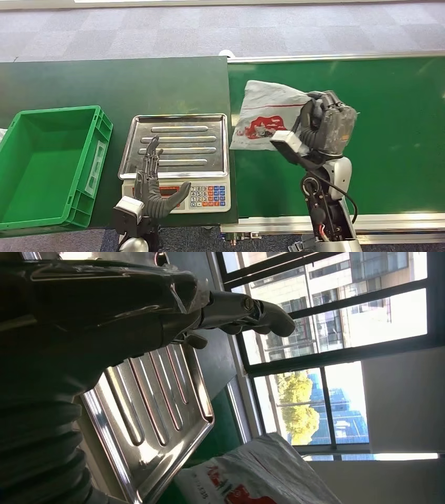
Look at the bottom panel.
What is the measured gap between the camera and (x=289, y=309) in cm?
253.5
